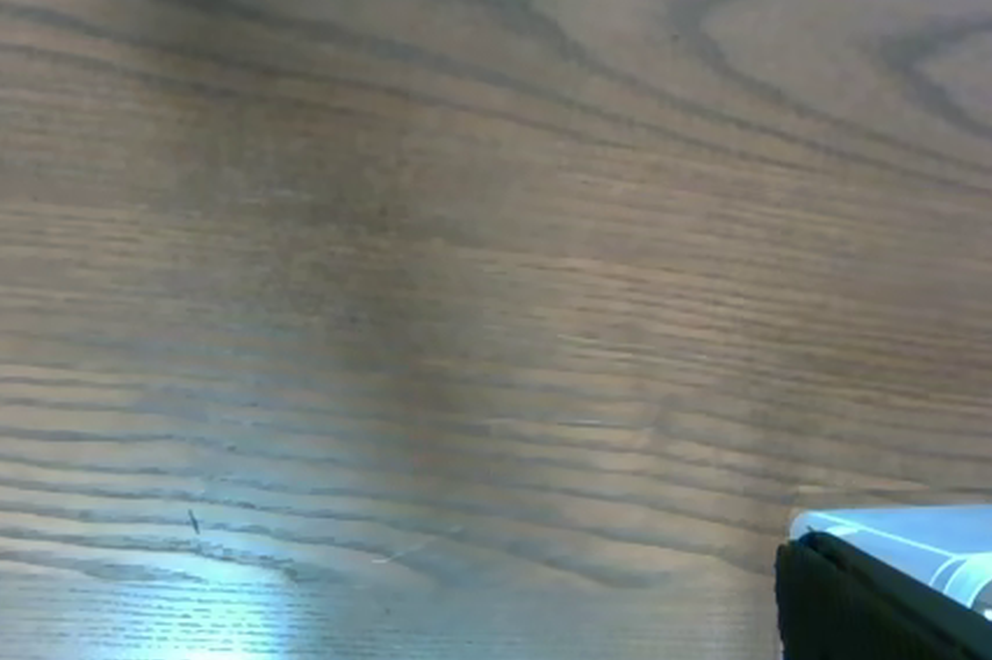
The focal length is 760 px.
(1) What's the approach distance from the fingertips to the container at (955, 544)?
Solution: About 7.9 inches.
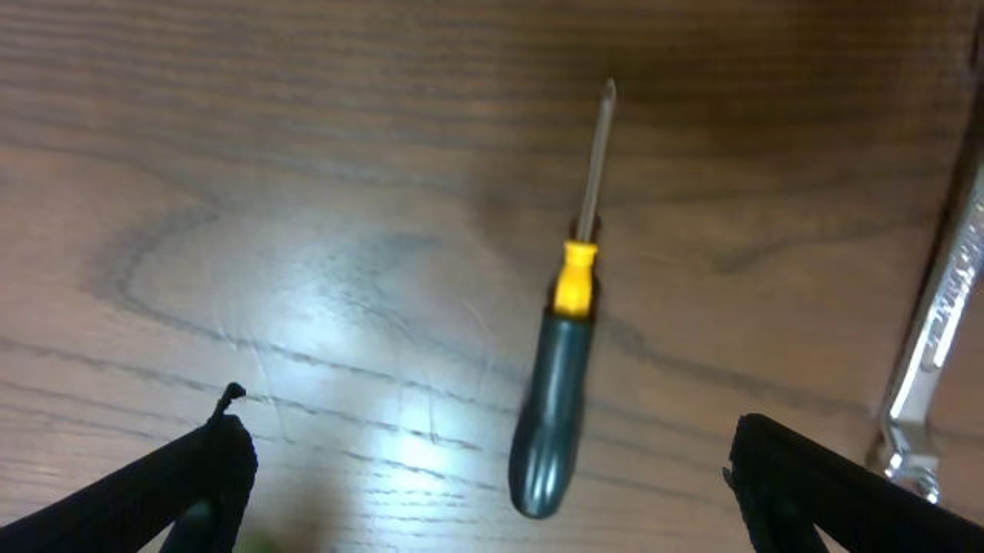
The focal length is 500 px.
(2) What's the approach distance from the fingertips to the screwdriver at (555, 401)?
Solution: About 2.4 inches.
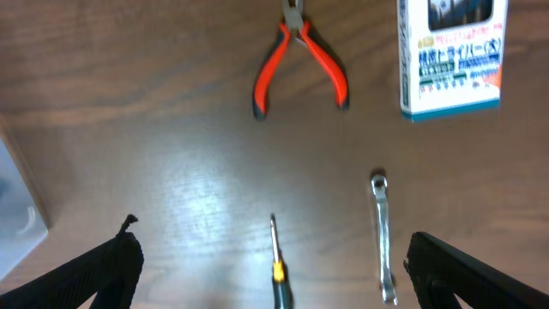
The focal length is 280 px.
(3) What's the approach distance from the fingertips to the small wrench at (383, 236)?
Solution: About 6.5 inches.
